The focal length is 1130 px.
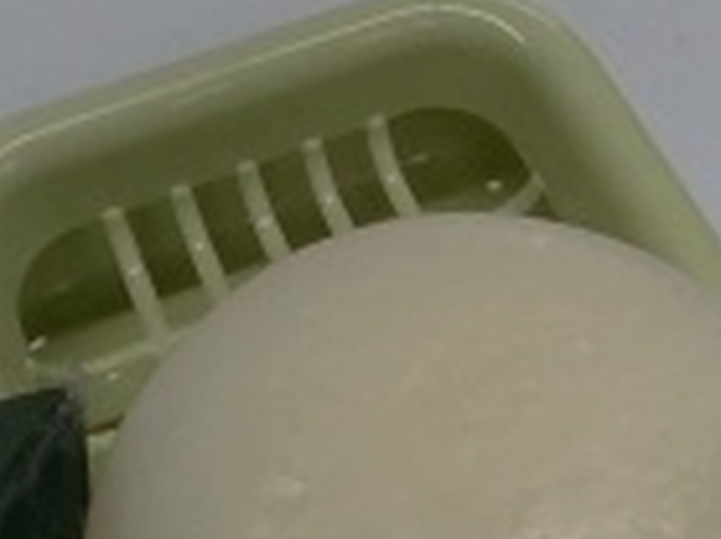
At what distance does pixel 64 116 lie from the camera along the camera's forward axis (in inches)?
5.15

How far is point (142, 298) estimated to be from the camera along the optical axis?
0.453ft

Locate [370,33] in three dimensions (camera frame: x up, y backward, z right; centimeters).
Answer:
(2.7, -13.6, 0.1)

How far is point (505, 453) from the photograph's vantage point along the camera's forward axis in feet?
0.218

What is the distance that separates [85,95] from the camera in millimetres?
132

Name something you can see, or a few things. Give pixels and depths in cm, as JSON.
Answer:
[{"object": "pale green plastic soap dish", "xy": [298, 137], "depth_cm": 14.1}]

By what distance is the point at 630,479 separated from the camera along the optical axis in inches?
2.59

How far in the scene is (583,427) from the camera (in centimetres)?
6.7

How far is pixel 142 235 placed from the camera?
14.0 centimetres

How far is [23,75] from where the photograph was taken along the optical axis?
176 millimetres
